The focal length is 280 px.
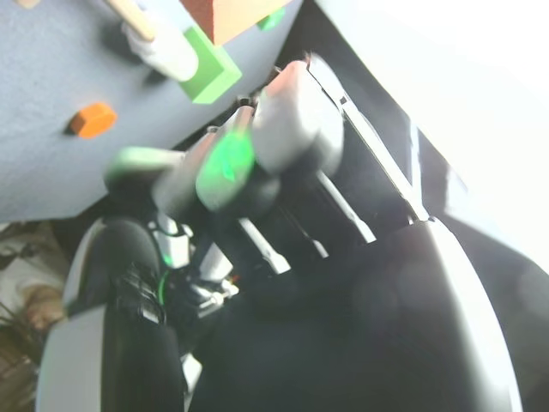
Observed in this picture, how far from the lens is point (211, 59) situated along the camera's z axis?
1.156ft
